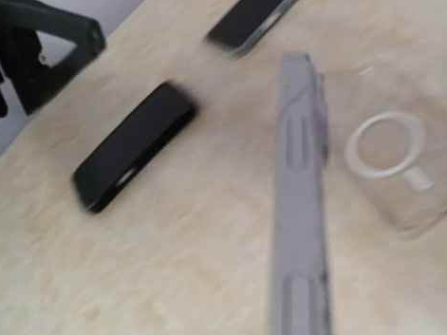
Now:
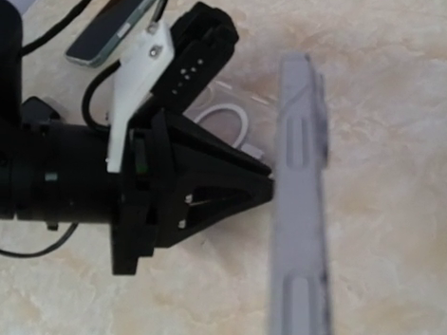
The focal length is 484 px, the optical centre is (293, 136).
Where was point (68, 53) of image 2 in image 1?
[209, 37]
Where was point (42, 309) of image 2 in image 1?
[166, 318]
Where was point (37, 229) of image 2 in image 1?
[166, 229]
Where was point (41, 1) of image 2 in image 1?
out of view
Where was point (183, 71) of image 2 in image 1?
moved
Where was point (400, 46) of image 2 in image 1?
out of view
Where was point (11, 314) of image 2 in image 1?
[131, 316]
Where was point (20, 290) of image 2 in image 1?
[143, 292]
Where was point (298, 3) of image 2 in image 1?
out of view
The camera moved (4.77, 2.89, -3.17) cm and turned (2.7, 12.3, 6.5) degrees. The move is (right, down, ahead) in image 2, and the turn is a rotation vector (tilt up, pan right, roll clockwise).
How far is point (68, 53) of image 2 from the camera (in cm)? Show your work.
Same point in image 1: (209, 37)
Lens distortion: too large to triangulate
Estimated depth ~ 52.6 cm
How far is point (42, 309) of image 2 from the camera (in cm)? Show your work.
Same point in image 1: (166, 318)
Lens distortion: too large to triangulate
Estimated depth ~ 33.5 cm
